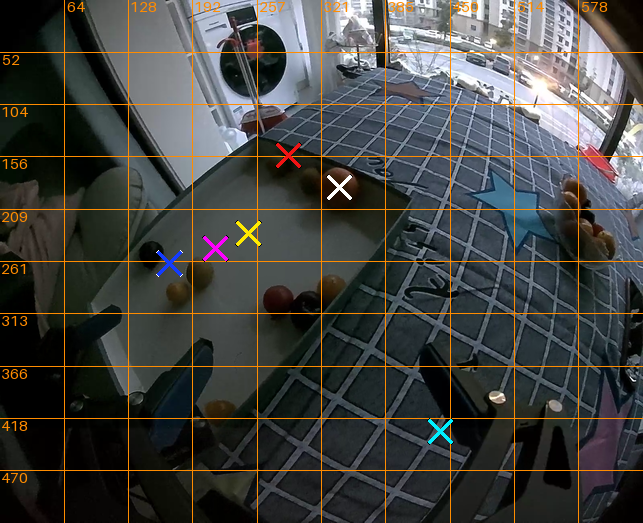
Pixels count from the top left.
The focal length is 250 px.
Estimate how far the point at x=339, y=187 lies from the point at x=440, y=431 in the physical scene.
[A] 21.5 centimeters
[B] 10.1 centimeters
A
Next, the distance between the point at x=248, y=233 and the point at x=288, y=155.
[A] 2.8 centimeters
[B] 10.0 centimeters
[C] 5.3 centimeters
B
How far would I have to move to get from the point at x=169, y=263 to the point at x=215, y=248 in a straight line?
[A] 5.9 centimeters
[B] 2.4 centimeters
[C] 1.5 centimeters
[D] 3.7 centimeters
A
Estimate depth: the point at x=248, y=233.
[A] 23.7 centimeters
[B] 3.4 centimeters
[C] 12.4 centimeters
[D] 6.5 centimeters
A
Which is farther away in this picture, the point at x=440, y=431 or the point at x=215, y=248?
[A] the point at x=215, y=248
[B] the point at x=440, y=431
A
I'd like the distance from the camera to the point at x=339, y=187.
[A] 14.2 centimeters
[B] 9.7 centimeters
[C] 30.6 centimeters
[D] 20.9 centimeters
D
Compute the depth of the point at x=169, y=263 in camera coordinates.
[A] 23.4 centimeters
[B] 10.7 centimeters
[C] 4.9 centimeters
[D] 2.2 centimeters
A
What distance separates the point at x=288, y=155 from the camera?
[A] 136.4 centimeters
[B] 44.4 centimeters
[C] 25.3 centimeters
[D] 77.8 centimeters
C
